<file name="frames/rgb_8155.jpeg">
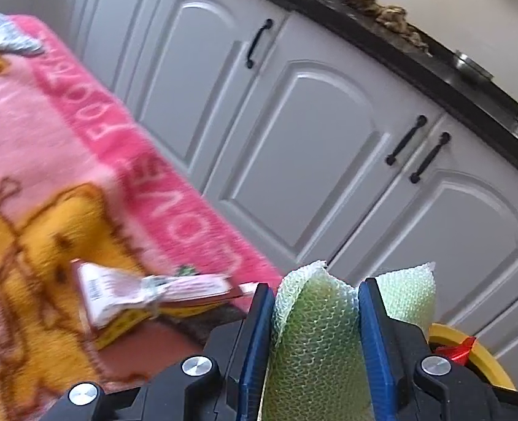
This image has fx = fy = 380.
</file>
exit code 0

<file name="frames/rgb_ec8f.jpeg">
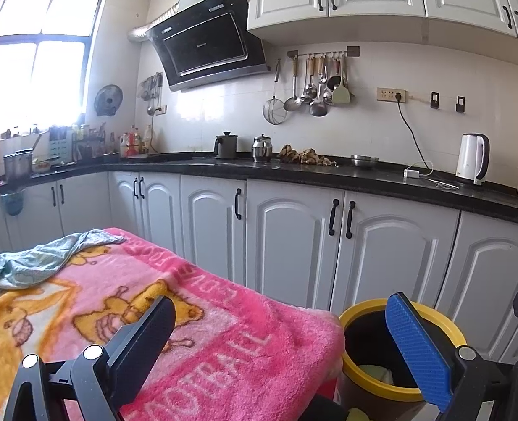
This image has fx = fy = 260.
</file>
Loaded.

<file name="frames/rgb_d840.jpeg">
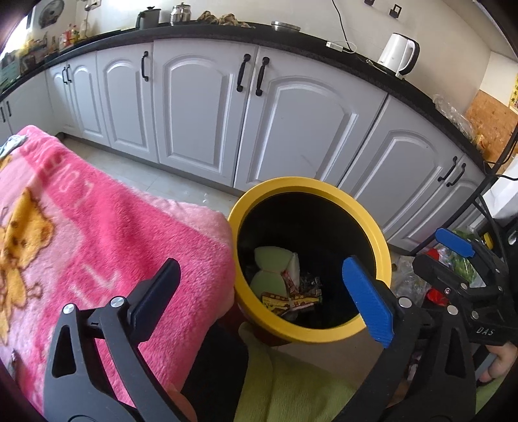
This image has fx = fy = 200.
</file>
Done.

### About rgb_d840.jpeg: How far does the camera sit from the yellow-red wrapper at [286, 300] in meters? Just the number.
0.354

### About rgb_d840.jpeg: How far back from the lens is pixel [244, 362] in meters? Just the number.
0.172

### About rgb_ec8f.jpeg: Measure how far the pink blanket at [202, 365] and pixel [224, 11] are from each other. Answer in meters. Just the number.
1.657

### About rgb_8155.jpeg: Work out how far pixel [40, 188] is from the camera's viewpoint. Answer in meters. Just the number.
0.300

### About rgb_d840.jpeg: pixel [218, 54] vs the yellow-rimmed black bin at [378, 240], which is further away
pixel [218, 54]

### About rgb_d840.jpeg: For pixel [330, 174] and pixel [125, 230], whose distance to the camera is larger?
pixel [330, 174]

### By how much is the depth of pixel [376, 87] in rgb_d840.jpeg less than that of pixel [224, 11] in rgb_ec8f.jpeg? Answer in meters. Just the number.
0.771

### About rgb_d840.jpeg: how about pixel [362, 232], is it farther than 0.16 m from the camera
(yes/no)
yes

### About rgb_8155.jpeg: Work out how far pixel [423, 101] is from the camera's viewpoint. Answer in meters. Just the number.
0.661

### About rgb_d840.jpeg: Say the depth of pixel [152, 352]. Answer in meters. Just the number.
0.108

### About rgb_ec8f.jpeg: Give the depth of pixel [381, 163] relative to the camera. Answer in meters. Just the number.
1.198

